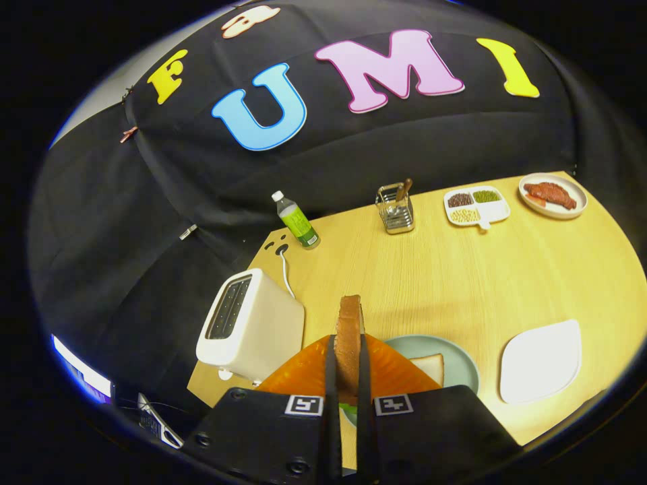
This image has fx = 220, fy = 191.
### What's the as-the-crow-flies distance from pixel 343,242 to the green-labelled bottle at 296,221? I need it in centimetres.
~14.8 centimetres

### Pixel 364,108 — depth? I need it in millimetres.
~504 millimetres

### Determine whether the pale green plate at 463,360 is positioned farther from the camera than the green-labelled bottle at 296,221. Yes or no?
No

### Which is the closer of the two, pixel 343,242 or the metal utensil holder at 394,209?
The metal utensil holder at 394,209

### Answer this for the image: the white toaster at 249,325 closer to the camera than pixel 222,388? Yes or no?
Yes

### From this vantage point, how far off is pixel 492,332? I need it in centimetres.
~23.0 centimetres

